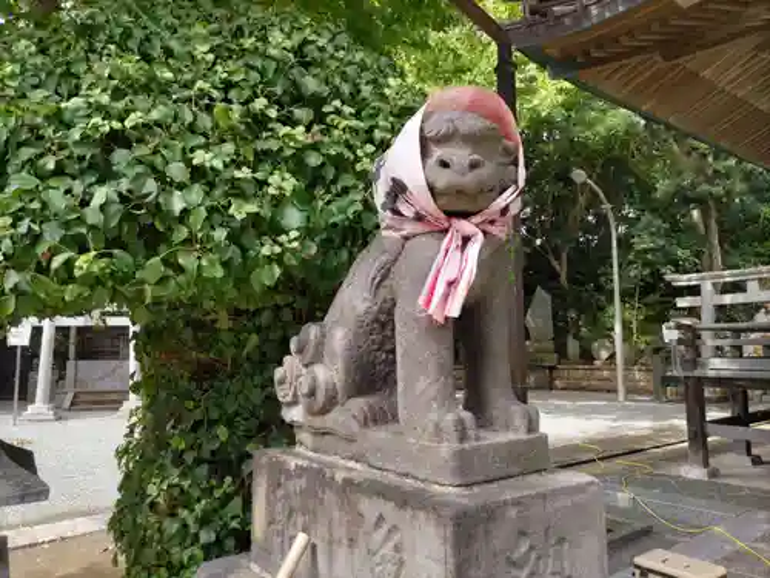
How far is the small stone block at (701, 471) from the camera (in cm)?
595.3
